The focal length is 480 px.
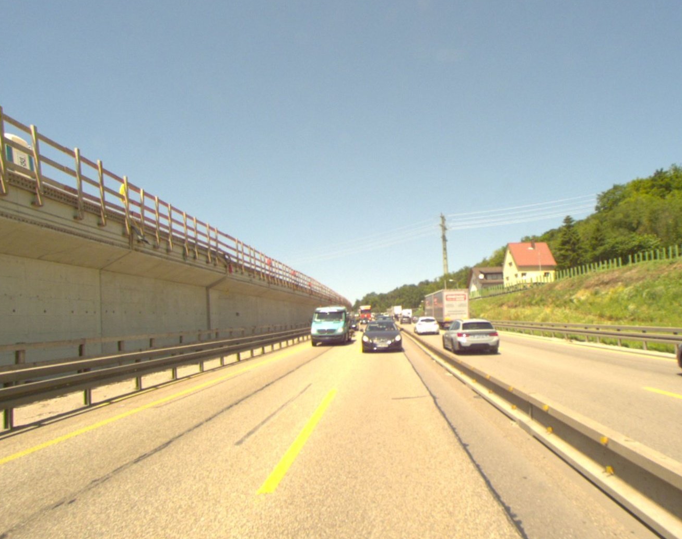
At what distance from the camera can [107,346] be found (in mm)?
17153

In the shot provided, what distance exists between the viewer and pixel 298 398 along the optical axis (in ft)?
33.2

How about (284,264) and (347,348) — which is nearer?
(347,348)

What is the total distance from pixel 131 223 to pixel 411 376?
11.1 meters

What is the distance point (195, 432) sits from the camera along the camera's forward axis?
289 inches

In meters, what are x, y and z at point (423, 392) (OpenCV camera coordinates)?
(1.86, 2.76, 10.27)

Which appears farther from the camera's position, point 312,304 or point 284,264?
point 312,304

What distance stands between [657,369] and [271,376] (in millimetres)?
11255

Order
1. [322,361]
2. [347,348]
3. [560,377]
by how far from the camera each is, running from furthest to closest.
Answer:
[347,348]
[322,361]
[560,377]

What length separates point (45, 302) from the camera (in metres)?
14.4

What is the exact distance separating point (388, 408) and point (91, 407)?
20.5 ft

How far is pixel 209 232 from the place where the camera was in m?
24.3

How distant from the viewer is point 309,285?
53853 mm

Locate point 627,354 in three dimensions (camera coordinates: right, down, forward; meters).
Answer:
(10.72, 3.15, 16.58)

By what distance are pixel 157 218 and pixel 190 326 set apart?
278 inches

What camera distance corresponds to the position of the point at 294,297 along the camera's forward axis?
158ft

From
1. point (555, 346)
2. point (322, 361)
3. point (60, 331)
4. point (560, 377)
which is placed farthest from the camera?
point (555, 346)

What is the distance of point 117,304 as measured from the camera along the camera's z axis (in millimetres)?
18051

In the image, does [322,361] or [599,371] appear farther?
[322,361]

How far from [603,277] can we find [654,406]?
42.1 metres

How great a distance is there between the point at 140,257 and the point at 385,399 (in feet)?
39.0

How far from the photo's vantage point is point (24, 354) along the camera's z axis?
1111 centimetres

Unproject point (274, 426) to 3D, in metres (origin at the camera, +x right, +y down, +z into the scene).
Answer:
(-1.03, 2.51, 7.40)
